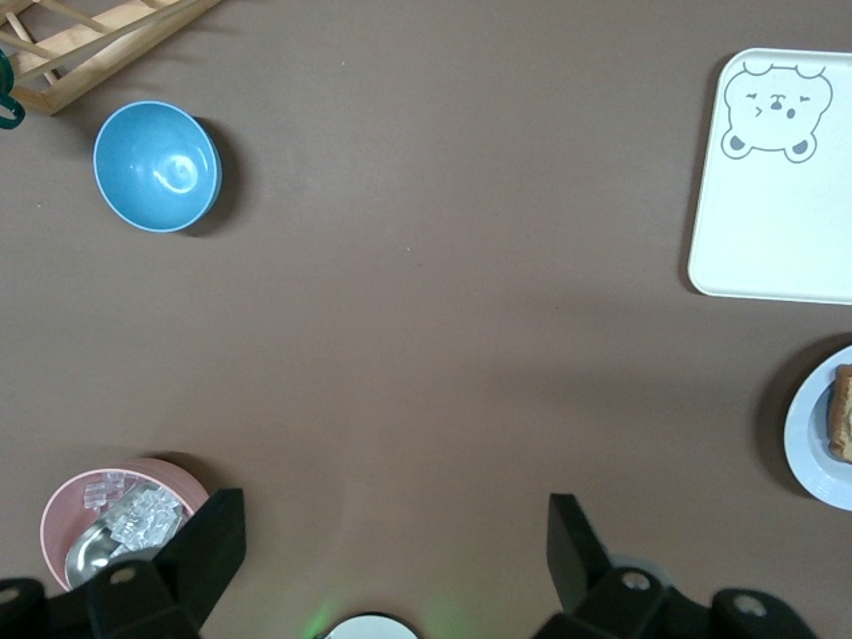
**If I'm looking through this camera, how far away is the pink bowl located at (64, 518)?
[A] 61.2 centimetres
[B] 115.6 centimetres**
A

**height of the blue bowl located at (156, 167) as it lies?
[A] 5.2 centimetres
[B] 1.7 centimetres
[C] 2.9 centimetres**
A

